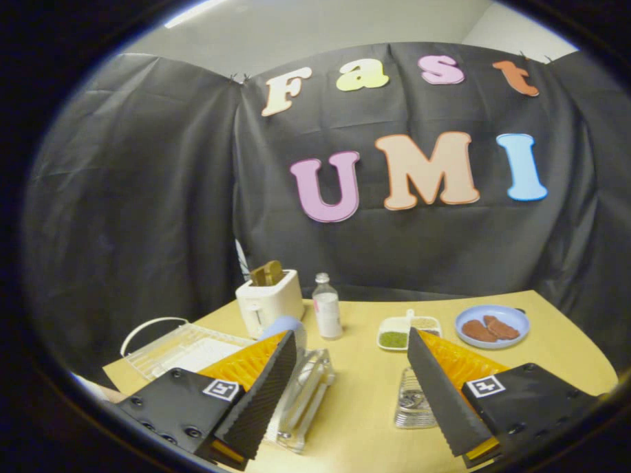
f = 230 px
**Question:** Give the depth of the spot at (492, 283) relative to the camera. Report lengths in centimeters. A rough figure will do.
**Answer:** 63 cm.

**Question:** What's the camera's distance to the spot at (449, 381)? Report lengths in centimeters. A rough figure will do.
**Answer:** 6 cm.

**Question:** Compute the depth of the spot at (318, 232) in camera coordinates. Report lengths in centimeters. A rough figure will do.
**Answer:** 100 cm.

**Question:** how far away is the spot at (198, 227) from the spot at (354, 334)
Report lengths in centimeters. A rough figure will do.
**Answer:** 92 cm.

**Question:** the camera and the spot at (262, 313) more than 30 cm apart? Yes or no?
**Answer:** Yes.

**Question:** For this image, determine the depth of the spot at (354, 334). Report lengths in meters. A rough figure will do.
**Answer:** 0.55 m.

